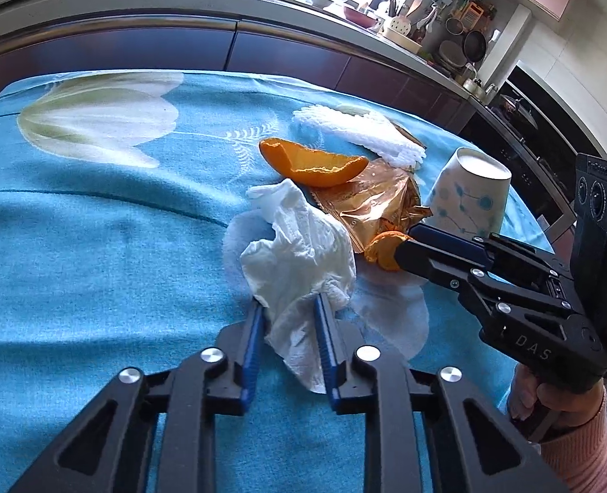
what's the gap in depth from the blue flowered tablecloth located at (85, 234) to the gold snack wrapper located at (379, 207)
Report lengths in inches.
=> 3.2 in.
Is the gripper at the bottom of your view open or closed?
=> Partly open
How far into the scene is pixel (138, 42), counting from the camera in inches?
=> 11.7 in.
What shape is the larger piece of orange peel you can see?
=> It is a curved, elongated wedge, a bit like a boat.
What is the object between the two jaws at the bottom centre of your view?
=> It is a crumpled white tissue.
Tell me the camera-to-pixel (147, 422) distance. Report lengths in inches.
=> 2.3 in.
